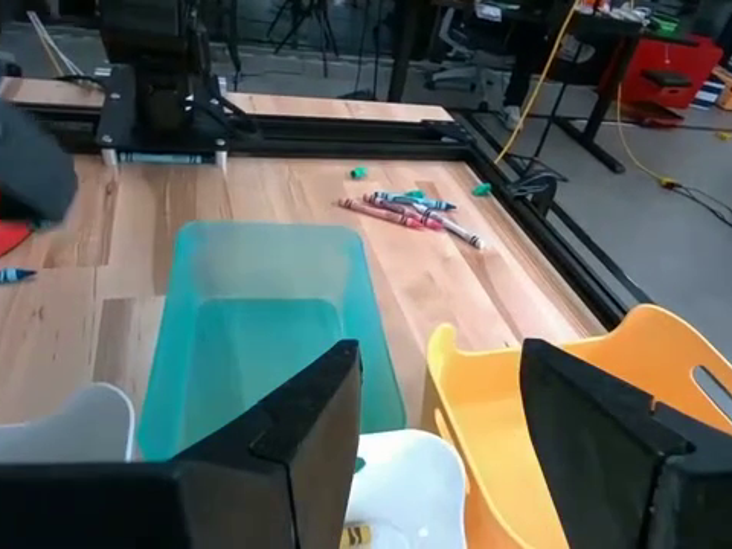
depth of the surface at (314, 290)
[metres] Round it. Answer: 0.40 metres
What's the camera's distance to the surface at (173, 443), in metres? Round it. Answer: 0.29 metres
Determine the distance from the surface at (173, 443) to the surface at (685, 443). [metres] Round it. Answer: 0.28 metres
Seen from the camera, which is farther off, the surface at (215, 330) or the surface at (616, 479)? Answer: The surface at (215, 330)
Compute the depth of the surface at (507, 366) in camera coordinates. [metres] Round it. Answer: 0.33 metres
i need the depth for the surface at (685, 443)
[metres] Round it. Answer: 0.06 metres
